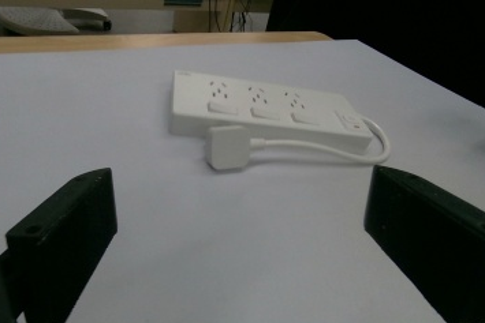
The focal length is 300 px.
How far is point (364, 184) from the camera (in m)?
0.285
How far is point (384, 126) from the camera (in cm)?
38.2
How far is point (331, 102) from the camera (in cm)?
34.5
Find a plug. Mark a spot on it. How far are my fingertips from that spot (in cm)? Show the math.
Where the fingertips would meet: pixel (236, 180), depth ≈ 11.2 cm
Plug: pixel (228, 146), depth ≈ 24.9 cm
Forward = object depth - fingertip depth = 24.9 - 11.2 = 13.7 cm
Right of the fingertips ≈ 0.7 cm
Down from the fingertips ≈ -2.1 cm
Distance = √(forward² + right² + down²) = √(13.7² + 0.7² + (-2.1)²) = 13.9 cm
